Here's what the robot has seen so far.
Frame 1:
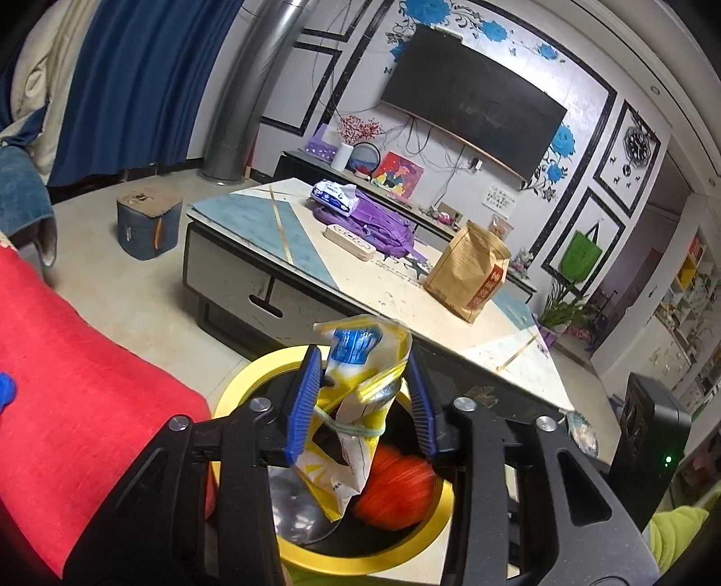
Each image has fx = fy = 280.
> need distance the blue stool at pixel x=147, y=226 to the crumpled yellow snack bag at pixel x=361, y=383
1175 millimeters
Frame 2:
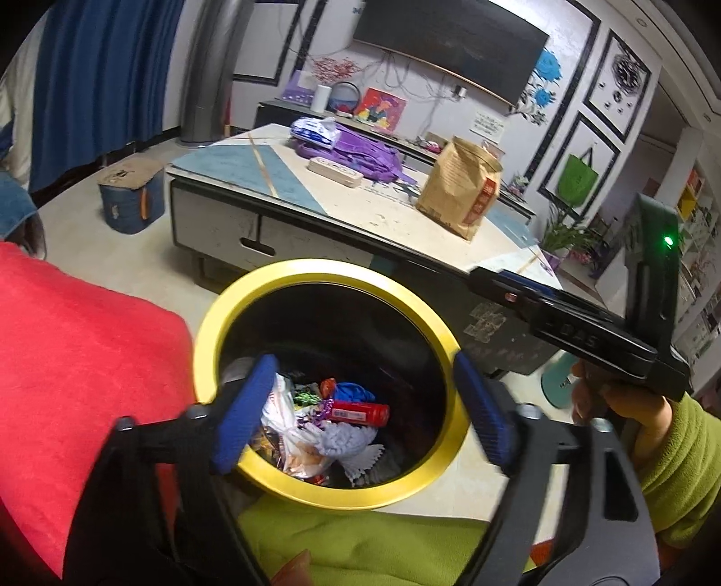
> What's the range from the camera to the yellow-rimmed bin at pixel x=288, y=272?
301 millimeters
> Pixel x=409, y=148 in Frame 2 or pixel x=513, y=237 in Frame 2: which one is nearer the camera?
pixel x=513, y=237 in Frame 2
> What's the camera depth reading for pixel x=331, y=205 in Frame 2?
628 millimeters
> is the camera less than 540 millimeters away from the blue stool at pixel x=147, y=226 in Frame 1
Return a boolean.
false
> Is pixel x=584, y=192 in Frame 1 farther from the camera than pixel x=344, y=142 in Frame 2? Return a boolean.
true
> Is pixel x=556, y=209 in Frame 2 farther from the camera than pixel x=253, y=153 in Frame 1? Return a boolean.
false
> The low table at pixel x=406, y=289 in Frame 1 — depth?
760 millimeters
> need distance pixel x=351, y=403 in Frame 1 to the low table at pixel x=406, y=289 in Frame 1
668 millimeters
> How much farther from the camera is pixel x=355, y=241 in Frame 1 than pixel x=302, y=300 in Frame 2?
464 millimeters
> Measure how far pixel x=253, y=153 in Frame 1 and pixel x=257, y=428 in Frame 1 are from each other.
2534 millimeters
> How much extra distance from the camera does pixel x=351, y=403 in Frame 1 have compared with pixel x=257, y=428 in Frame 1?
39 millimeters
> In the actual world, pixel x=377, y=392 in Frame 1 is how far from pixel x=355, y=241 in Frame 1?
713 millimeters
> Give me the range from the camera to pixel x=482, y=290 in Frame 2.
176 millimeters
